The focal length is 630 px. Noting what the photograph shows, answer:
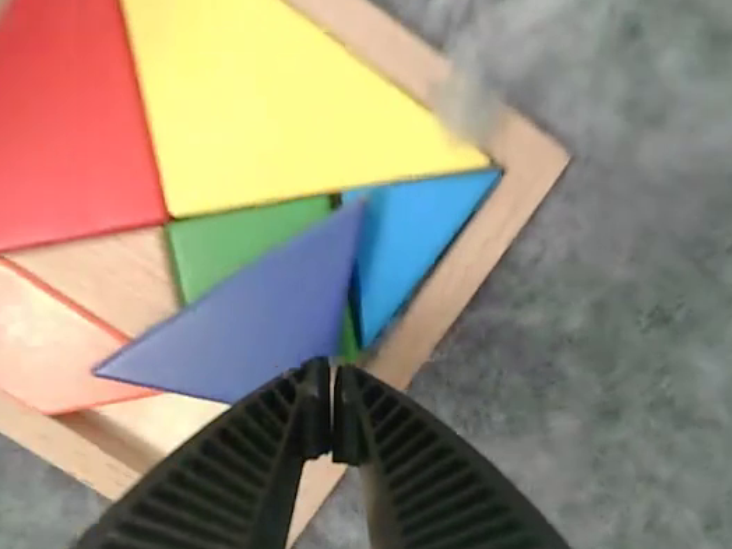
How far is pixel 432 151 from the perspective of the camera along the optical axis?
0.134 meters

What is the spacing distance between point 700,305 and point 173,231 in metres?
0.121

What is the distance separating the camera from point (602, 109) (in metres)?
0.142

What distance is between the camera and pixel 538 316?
15.0cm

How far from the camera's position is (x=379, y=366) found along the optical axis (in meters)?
0.143

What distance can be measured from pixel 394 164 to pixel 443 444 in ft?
0.201

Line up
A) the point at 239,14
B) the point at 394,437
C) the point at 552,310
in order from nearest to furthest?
the point at 394,437 < the point at 239,14 < the point at 552,310

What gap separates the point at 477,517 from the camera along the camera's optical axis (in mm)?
87

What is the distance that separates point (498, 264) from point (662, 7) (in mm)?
66

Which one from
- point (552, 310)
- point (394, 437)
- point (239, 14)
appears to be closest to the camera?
point (394, 437)

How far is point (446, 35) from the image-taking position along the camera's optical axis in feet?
0.456

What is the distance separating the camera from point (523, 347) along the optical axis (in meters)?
0.151

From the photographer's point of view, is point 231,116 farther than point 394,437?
Yes

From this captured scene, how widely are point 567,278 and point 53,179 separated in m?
0.115

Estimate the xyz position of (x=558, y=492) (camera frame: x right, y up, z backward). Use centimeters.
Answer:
(4.7, -5.3, -15.6)

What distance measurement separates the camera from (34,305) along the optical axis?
0.448 ft

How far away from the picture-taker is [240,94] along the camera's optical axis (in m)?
0.132

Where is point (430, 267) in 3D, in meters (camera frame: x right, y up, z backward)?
(0.014, 0.002, -0.139)

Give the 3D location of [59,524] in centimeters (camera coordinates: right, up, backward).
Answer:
(-7.5, -6.1, -15.6)

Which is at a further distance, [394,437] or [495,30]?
[495,30]

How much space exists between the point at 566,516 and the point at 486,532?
8.4cm

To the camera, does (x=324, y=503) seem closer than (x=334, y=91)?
No

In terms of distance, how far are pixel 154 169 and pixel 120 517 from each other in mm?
74
